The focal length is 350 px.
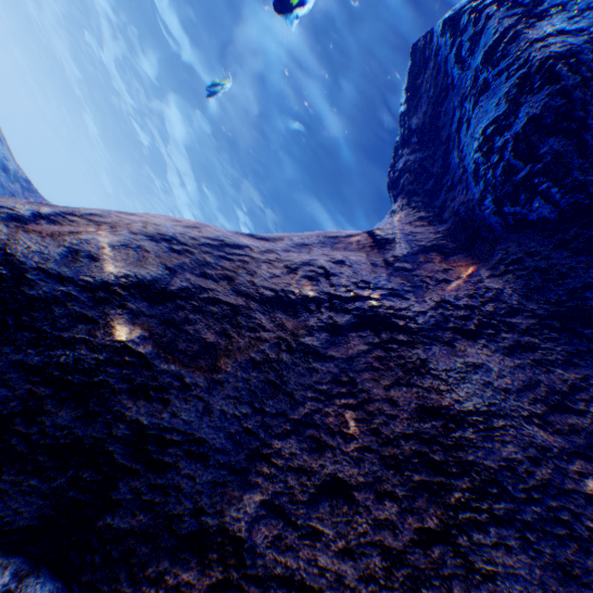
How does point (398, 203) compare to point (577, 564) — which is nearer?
point (577, 564)

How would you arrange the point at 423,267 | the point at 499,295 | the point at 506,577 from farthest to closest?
the point at 423,267 > the point at 499,295 > the point at 506,577

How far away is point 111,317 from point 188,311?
1.36 ft

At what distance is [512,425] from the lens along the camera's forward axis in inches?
75.0

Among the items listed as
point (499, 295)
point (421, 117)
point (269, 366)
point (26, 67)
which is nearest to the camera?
point (269, 366)

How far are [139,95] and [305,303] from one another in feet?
73.8

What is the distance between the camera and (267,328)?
2.22 m

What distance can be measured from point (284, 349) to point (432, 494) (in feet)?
3.53

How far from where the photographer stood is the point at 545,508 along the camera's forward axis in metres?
1.68

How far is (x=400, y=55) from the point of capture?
24.8 ft

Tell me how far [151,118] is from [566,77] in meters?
22.5

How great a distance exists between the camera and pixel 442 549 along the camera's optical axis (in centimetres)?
161

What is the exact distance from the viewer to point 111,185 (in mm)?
40373

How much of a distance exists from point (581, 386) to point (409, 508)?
1120 mm

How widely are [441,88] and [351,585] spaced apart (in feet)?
11.8

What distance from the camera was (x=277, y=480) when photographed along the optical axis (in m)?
1.84

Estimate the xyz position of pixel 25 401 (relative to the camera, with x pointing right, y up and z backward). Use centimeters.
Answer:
(-130, -50, -160)

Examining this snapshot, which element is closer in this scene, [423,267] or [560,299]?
[560,299]

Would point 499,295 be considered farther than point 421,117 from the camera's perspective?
No

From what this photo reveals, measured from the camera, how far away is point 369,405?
207 cm

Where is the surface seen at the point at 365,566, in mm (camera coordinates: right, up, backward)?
(306, -1220, -1604)

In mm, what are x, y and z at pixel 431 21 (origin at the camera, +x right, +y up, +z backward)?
(2573, 5288, -6776)

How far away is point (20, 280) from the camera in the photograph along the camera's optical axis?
1712 millimetres
